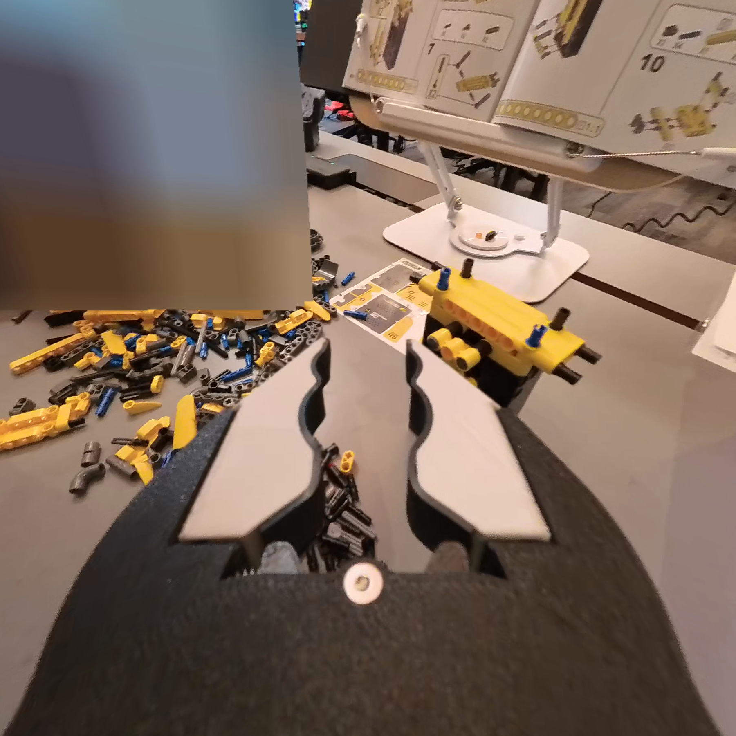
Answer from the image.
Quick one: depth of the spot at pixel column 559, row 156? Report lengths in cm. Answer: About 24.0 centimetres
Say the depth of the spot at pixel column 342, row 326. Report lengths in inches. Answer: About 12.6 inches
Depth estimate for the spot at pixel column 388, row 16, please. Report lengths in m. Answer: About 0.314 metres
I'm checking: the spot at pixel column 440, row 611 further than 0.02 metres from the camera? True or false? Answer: True
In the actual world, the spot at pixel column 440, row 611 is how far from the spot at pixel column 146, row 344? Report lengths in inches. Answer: About 12.6 inches
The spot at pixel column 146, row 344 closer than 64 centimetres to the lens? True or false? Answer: True
